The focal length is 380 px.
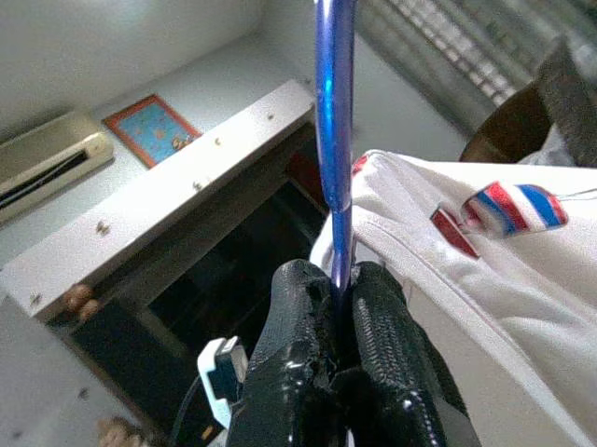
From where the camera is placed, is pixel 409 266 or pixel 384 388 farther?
pixel 409 266

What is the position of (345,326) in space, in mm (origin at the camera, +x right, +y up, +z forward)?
(9, -21, 78)

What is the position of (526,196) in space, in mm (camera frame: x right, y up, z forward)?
(127, 14, 214)

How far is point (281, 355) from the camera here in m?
0.064

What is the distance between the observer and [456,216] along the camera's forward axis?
22.1 cm

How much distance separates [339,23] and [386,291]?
0.051 m

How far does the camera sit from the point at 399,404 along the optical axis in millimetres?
56

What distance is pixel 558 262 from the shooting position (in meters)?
0.199

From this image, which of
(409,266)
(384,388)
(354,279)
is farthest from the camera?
(409,266)

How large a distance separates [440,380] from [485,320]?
9.8 centimetres

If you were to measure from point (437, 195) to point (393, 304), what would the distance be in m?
0.163

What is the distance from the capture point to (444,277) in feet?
0.524

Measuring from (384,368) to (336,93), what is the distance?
46 millimetres

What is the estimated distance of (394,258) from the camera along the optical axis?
6.00 inches

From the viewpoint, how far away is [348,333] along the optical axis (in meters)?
0.078

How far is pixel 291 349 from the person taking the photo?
0.064 m

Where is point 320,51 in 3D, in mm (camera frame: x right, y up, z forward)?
(4, 29, 65)

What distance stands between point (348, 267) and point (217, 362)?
0.255m

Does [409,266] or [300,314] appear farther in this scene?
[409,266]

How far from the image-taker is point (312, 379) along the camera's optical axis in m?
0.060

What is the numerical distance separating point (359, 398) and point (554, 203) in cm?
20.2

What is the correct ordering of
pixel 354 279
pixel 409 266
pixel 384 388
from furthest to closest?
pixel 409 266
pixel 354 279
pixel 384 388
